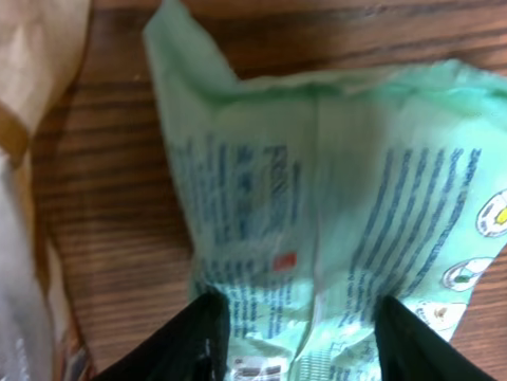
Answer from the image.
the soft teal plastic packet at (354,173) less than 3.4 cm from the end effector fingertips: no
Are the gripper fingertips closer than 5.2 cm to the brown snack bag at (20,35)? no
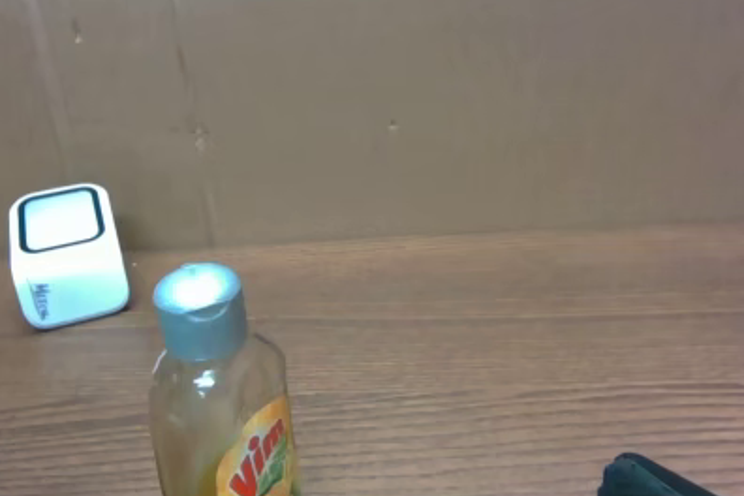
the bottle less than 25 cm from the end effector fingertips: yes
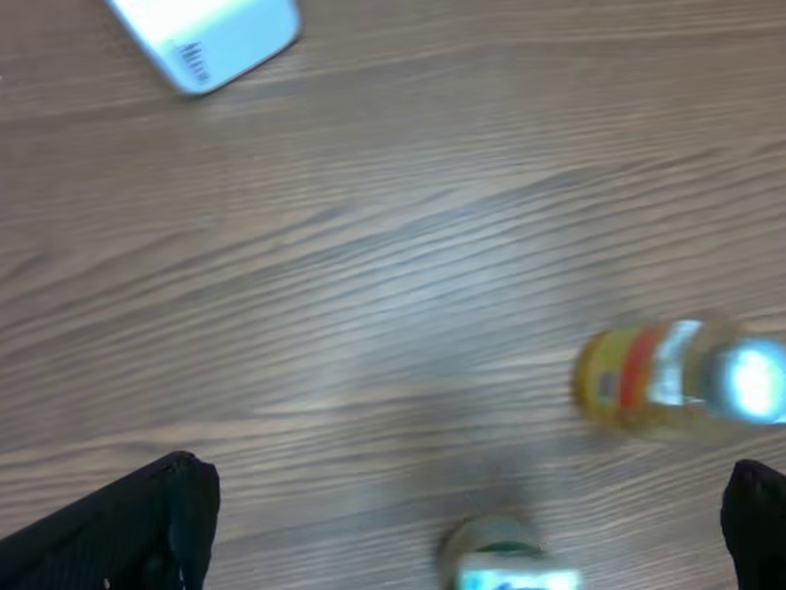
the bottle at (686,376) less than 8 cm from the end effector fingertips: no
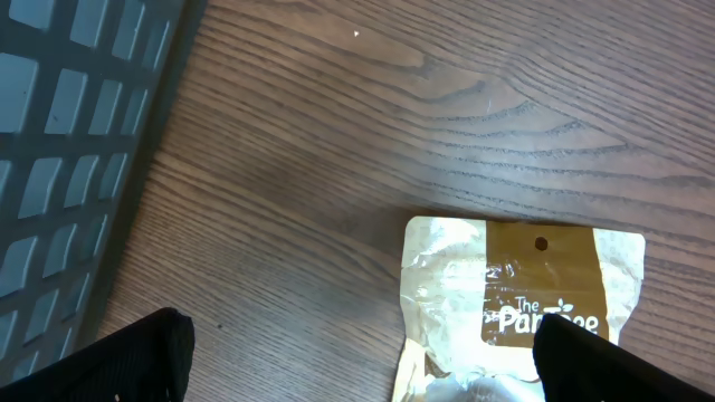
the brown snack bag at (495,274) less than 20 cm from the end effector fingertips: yes
